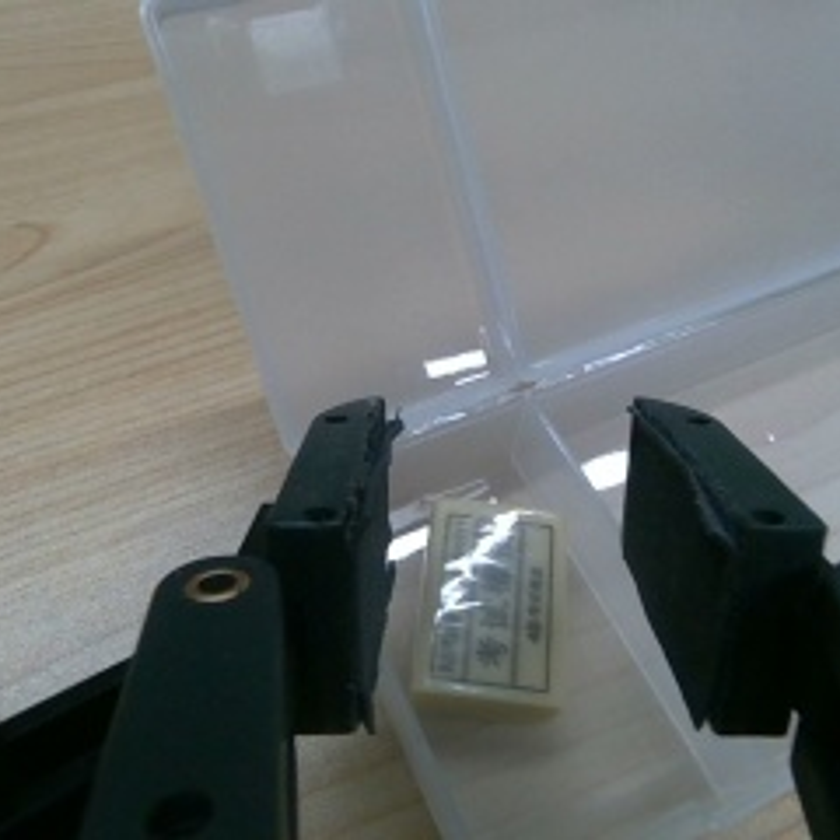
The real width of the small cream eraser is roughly 2.3 centimeters.
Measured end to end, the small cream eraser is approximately 3.4 centimeters.
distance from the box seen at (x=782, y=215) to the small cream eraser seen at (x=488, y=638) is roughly 10.4 centimeters
